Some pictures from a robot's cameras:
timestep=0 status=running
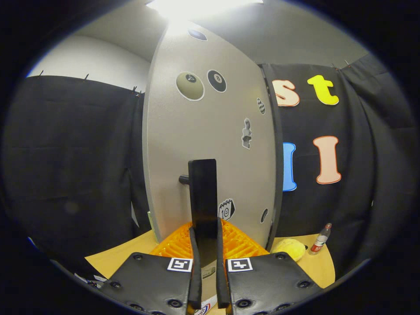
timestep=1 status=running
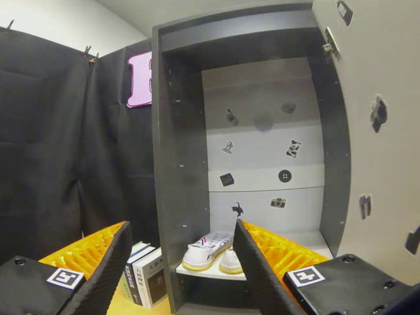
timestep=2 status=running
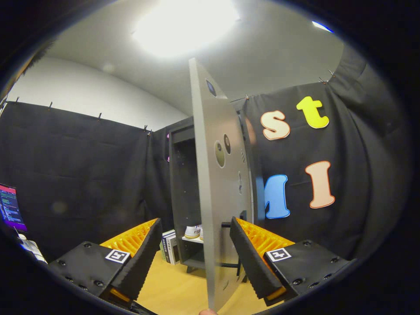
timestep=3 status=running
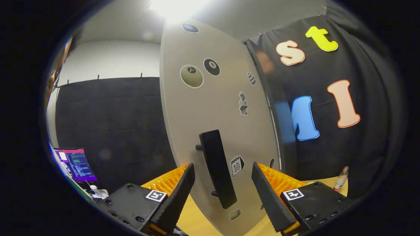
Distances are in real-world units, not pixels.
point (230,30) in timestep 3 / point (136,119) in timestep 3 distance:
1.645 m.
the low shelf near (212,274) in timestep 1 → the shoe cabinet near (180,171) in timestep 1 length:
0.267 m.
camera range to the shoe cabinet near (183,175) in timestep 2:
0.677 m.
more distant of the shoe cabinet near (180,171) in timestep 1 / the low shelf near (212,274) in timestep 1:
The shoe cabinet.
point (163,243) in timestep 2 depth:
0.646 m.
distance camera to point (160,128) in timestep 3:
1.067 m.
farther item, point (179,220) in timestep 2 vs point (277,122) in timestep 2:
Point (277,122) in timestep 2.
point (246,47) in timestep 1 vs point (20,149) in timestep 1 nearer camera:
Point (246,47) in timestep 1.
